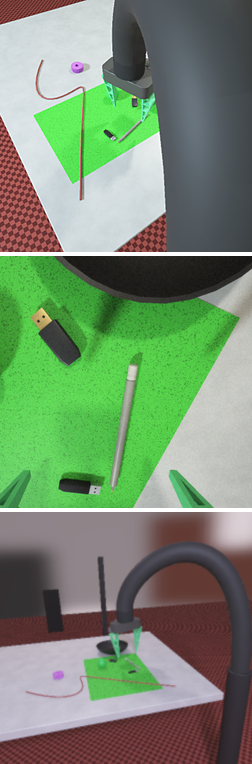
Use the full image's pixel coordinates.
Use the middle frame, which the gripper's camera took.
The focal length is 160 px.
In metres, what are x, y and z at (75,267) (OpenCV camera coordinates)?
(-0.028, -0.060, 0.086)

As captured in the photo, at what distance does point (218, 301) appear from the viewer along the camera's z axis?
0.490ft

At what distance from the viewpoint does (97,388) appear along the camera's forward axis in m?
0.146

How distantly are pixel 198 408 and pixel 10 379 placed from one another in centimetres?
17.7

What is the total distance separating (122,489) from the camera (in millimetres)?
182

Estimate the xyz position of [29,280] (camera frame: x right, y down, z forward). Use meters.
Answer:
(-0.072, -0.076, 0.115)

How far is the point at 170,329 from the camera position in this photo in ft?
0.481

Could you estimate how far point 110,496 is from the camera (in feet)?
0.595

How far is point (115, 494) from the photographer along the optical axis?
0.182m

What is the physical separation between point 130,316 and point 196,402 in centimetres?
10.3

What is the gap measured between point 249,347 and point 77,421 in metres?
0.168

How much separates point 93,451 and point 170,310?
14.8 centimetres

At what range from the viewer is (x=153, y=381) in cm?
15.6

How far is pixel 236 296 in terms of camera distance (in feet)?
0.497
